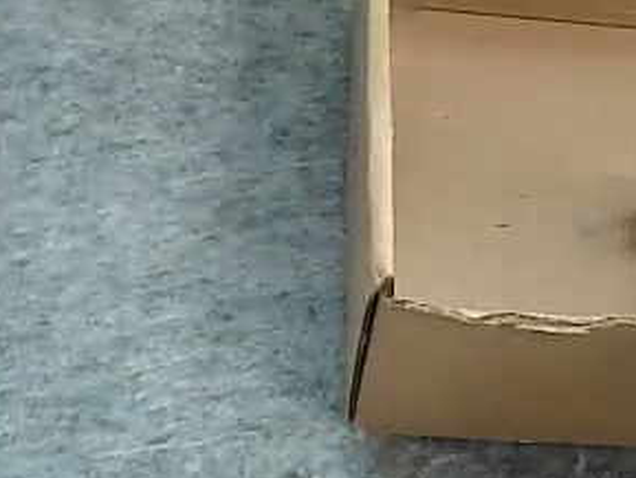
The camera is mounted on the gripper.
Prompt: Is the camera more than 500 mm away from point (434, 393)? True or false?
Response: false

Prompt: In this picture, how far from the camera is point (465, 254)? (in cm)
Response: 24.9 cm

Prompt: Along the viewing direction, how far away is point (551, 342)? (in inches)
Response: 7.1 in

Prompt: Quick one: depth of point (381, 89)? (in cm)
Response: 21.0 cm

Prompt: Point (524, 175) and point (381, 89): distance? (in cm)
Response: 7.5 cm

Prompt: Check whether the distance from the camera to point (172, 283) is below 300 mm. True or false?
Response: true

